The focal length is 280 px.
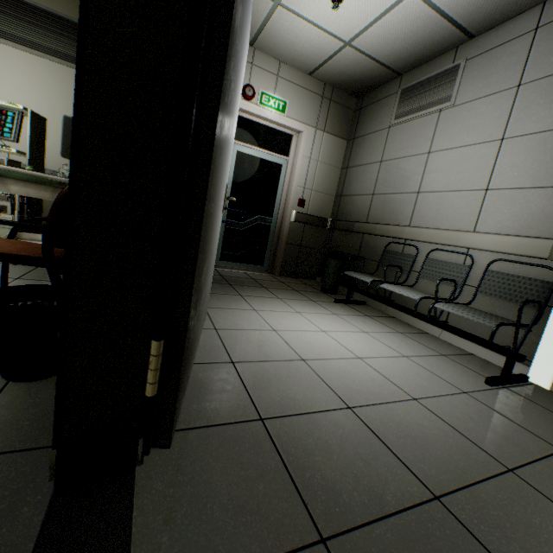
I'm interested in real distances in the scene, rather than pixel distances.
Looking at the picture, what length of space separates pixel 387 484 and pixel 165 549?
2.52ft

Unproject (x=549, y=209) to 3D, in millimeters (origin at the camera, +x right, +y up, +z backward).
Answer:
(2322, 569, -2348)

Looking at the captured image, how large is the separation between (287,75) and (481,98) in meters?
2.72

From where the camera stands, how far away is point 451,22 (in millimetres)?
2943

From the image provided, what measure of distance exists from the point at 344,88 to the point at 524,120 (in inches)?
113

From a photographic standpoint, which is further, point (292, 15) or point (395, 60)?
point (395, 60)

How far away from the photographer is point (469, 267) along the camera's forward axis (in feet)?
9.26

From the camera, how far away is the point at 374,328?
2.94 meters

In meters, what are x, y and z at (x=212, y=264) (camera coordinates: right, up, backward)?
(-0.42, 0.08, -1.82)

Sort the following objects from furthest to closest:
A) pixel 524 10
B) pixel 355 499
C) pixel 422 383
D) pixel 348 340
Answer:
pixel 524 10 → pixel 348 340 → pixel 422 383 → pixel 355 499

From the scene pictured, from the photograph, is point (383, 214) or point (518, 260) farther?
point (383, 214)

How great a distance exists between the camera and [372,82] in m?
4.26

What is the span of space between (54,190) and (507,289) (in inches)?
153

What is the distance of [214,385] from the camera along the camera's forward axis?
141cm

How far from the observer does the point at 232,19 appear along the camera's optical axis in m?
0.73

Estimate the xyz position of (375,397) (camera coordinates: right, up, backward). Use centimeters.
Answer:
(57, -70, -159)

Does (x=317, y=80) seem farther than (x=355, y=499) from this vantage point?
Yes

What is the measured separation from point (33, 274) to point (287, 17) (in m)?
3.95

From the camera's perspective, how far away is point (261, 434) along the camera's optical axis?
3.76ft

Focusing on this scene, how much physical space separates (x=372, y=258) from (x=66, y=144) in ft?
13.0

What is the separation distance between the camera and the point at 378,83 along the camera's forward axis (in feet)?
14.0

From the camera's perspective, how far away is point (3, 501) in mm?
732

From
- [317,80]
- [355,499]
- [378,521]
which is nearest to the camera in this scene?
[378,521]
